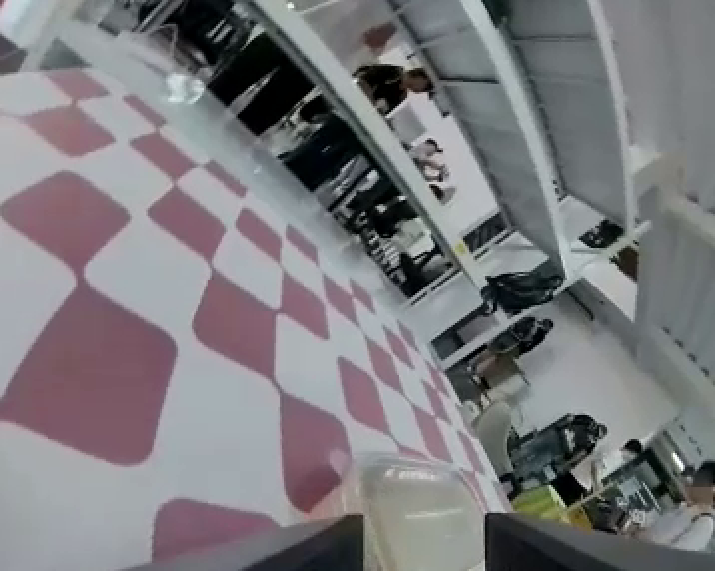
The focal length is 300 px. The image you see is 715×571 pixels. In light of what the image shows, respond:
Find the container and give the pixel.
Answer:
(428, 566)

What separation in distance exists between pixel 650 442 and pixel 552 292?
4.127 m

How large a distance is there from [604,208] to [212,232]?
1875 millimetres

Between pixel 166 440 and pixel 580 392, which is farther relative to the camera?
pixel 580 392

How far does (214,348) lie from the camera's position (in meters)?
0.198

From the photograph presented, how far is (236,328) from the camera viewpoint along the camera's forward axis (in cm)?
23.0

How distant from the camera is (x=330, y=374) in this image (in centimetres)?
28.6

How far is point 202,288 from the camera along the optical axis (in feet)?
0.766

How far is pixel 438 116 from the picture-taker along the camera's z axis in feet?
22.482

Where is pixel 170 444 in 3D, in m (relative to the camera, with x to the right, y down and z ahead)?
(-0.093, 0.068, 0.125)

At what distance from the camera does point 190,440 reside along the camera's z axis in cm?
13.4

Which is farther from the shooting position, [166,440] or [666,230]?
[666,230]

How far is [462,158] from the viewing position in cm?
522.7

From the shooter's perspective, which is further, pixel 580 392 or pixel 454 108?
pixel 580 392

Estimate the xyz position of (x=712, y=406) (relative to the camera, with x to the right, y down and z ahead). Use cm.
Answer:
(397.1, 107.9, 175.5)

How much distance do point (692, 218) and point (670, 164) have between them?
17.77 inches

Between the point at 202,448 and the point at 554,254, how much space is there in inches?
66.44

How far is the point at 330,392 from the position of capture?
0.264 m
